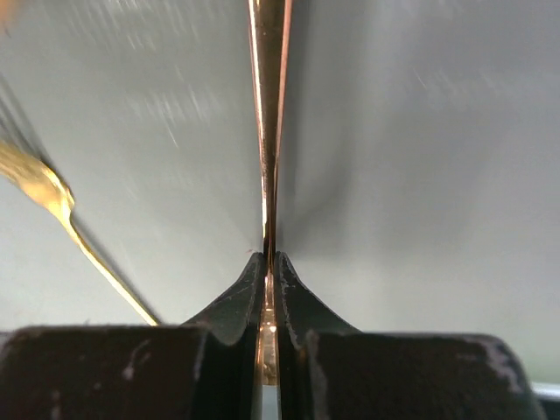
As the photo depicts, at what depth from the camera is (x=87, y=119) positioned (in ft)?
0.407

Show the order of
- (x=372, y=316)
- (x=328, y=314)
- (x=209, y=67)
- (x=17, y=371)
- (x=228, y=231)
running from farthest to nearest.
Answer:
(x=372, y=316)
(x=228, y=231)
(x=209, y=67)
(x=328, y=314)
(x=17, y=371)

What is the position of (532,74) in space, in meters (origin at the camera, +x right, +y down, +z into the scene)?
(0.067, -0.037, 0.090)

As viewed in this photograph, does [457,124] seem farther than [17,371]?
Yes

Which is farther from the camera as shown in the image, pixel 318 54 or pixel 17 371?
pixel 318 54

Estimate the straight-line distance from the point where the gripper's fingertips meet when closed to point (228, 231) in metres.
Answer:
0.023

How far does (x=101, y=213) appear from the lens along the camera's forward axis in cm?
16.0

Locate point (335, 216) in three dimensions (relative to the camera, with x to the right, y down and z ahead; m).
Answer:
(0.022, 0.001, 0.136)

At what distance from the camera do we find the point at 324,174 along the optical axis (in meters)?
0.124

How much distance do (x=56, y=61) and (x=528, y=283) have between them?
0.648ft

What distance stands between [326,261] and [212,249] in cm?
5.4

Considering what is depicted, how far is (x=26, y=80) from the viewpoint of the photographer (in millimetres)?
117

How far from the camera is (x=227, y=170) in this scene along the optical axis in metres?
0.129

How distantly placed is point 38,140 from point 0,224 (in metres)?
0.077

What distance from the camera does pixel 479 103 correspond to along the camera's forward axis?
9.8cm

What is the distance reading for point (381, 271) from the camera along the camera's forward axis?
0.154 m

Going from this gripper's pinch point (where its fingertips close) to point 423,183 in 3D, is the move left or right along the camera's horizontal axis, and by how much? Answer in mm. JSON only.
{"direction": "right", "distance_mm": 54}

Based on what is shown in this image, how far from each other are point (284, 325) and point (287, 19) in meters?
0.078

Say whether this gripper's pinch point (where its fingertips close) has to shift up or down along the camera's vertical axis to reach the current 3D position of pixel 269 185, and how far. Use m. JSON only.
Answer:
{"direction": "up", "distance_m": 0.030}

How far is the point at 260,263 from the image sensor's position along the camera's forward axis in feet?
0.412

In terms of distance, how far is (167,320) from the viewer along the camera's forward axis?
0.221 m

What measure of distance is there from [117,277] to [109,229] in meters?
0.042

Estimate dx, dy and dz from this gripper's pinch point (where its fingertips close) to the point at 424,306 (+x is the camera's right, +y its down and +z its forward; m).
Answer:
(0.074, 0.025, 0.017)

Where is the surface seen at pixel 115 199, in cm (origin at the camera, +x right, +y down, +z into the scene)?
(-7.3, -0.6, 15.1)

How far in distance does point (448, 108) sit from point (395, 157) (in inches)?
0.85

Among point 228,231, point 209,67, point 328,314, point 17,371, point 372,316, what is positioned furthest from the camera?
point 372,316
